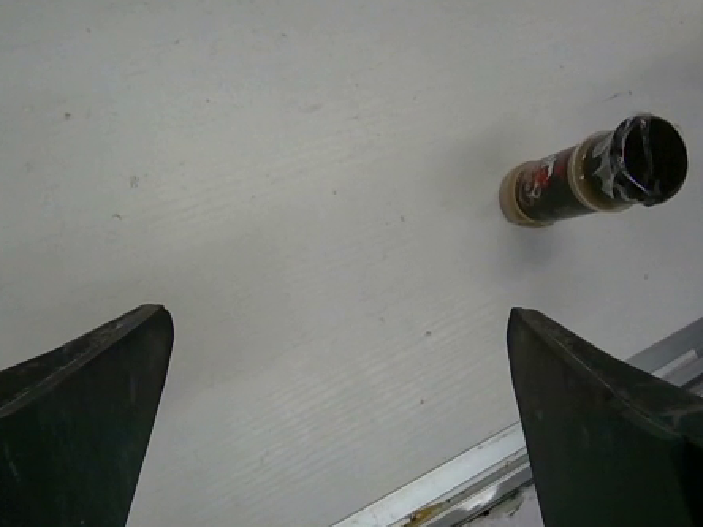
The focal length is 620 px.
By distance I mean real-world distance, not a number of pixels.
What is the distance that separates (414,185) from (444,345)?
0.092 meters

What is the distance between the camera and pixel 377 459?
1.094ft

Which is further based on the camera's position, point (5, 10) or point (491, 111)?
point (491, 111)

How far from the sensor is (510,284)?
36.4 centimetres

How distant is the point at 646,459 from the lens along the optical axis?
7.8 centimetres

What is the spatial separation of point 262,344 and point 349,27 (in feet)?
0.603

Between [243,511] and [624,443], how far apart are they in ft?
0.870

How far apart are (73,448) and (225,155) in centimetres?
24.1

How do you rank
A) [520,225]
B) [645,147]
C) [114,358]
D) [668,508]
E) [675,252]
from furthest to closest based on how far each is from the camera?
[675,252], [520,225], [645,147], [114,358], [668,508]

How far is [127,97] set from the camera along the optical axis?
31.5 cm

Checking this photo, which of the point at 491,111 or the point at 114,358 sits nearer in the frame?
the point at 114,358

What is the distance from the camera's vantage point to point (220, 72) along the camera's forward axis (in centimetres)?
32.9

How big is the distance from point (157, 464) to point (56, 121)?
175mm

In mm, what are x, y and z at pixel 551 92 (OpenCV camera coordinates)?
(125, -107, 384)

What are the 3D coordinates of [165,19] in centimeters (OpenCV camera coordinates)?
(-9.8, -12.8, 32.3)

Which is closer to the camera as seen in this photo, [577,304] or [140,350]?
[140,350]

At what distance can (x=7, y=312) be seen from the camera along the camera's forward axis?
291 millimetres

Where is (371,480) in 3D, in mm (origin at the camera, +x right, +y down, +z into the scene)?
(11, 115, 332)

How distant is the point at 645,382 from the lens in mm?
96

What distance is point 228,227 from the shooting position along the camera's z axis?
1.059ft

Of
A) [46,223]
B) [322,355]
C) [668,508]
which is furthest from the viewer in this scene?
[322,355]

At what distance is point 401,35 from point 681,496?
331 mm

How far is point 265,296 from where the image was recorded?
32.5 centimetres
